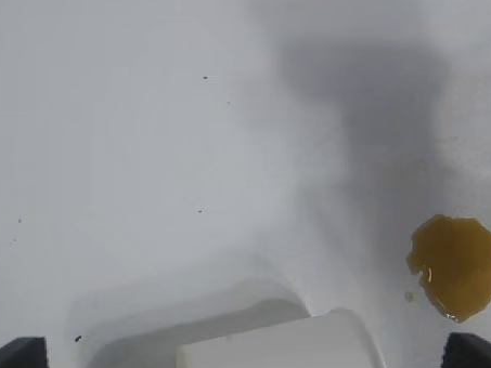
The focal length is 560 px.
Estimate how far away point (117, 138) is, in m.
0.241
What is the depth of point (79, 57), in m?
0.235
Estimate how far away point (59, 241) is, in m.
0.233
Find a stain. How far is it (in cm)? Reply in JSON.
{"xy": [456, 266], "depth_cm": 30.8}
